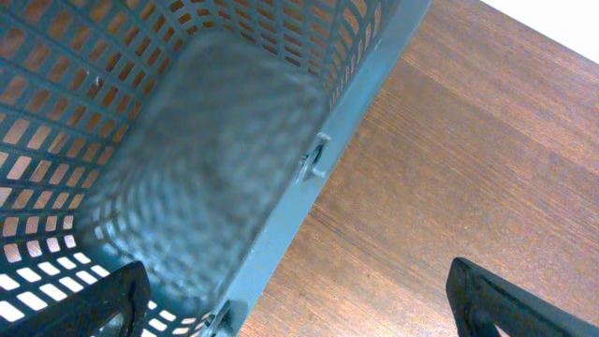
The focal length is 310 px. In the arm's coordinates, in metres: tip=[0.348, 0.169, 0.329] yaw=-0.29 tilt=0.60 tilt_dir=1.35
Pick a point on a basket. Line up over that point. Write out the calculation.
Basket: pixel (183, 103)
Going straight down, the gripper lands at: (310, 228)
Error right in the picture ≈ -0.178 m
Error up in the picture ≈ 0.171 m
Picture right, in the arm's axes = (cos(yaw), sin(yaw)) = (cos(-0.29), sin(-0.29)) = (0.958, -0.286)
Picture up, in the arm's axes = (-sin(yaw), cos(yaw)) = (0.286, 0.958)
Move = error right × picture right + error up × picture up = -0.178 × (0.958, -0.286) + 0.171 × (0.286, 0.958) = (-0.122, 0.215) m
Target = tip + move = (0.348, 0.169) + (-0.122, 0.215) = (0.226, 0.384) m
Length of the move = √((-0.122)² + 0.215²) = 0.247 m
Lined up already (within 0.02 m)? 0.247 ≥ 0.02, so no
